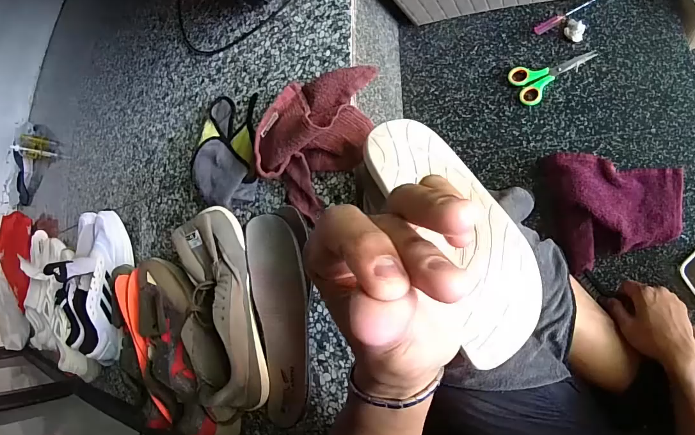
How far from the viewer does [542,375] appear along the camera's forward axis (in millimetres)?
361

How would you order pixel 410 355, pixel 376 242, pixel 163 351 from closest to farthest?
1. pixel 376 242
2. pixel 410 355
3. pixel 163 351

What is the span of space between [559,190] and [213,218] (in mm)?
470

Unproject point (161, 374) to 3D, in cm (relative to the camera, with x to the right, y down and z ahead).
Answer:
(-28.2, 21.2, 49.1)

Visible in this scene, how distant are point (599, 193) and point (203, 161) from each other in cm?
55.7

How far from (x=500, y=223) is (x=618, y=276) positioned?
0.843 ft

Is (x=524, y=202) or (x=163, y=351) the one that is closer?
(x=524, y=202)

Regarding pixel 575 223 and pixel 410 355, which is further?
pixel 575 223

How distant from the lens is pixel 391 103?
0.594 m

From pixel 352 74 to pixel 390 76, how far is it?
14.7cm

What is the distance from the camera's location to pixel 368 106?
52.4 cm

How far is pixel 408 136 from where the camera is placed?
406 mm

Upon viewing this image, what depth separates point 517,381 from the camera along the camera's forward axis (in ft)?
1.187

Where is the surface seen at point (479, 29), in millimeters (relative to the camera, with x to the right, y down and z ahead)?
(203, -320, 584)

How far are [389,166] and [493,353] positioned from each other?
0.214 meters

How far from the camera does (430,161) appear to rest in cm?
39.4

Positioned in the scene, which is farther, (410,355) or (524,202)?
(524,202)

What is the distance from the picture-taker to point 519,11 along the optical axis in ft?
1.806

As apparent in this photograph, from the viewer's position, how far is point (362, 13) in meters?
0.528

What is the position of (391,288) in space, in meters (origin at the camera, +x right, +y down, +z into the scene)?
(0.013, 0.022, 0.119)

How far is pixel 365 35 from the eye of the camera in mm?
534

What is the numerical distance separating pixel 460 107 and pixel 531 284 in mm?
336

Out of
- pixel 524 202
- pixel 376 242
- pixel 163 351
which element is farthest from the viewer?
pixel 163 351
